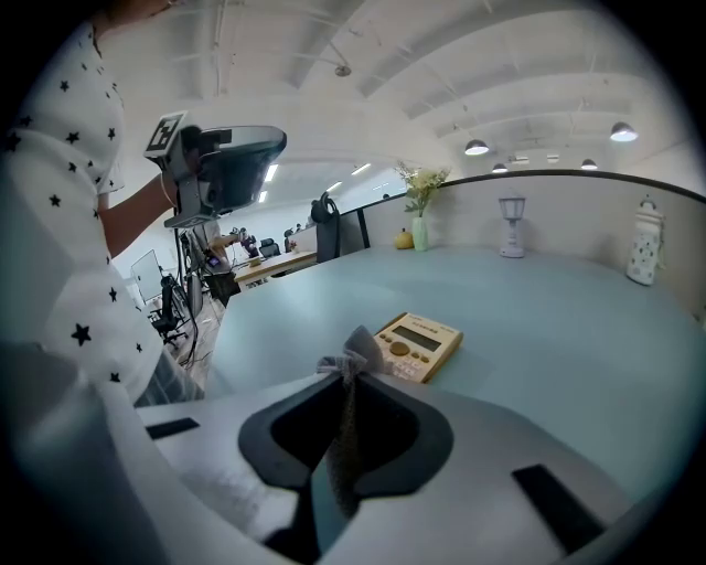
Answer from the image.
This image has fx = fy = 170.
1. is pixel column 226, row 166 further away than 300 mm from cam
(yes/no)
no
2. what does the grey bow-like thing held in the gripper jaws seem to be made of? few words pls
thin, sheer grey fabric
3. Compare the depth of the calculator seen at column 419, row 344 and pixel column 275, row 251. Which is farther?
pixel column 275, row 251
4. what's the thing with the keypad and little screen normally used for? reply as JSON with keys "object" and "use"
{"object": "calculator", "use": "doing arithmetic"}
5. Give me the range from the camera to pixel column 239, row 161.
149 mm
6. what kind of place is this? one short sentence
It's an open office or lab space with desks, chairs and a high white ceiling.
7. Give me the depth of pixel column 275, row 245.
3789 mm
